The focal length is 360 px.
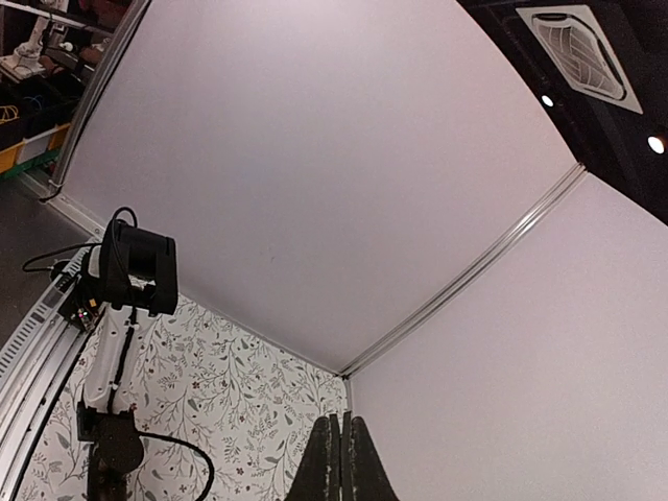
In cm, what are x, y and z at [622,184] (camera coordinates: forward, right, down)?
(286.2, 302.1, -66.9)

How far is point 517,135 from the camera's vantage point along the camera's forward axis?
2.449ft

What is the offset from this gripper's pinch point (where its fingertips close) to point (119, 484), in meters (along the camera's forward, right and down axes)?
(0.235, -0.280, 0.253)

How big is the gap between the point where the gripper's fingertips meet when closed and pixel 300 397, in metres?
0.868

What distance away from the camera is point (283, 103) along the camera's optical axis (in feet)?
2.272

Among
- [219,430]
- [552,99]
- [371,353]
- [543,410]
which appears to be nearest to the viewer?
[543,410]

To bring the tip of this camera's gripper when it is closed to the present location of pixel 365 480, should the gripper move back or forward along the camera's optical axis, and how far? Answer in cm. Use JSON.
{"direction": "back", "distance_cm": 3.2}

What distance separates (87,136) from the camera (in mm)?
678

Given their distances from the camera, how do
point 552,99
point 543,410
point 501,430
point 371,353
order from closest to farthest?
1. point 543,410
2. point 501,430
3. point 371,353
4. point 552,99

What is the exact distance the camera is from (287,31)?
61.5cm

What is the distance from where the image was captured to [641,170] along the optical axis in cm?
247.2

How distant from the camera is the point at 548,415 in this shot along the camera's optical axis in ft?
1.792

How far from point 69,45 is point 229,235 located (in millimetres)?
667

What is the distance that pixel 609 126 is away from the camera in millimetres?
2570

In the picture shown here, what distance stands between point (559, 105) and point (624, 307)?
3.414m

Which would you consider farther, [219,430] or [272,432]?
[272,432]

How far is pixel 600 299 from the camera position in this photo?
58.4 cm

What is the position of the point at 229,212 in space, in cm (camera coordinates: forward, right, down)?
(81.3, -25.1, -8.4)

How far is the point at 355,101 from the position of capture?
699mm

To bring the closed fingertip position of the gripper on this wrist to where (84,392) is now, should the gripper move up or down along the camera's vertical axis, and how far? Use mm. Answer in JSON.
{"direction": "down", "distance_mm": 146}

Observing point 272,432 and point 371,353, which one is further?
point 371,353

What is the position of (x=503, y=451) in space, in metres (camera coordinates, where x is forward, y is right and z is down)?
(0.575, 0.334, 0.405)

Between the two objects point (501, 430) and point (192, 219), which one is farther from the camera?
point (192, 219)

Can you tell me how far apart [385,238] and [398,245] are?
41mm

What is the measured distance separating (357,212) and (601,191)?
62.3 centimetres

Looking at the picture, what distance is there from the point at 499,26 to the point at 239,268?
3.546 m

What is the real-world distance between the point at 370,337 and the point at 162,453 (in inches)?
26.89
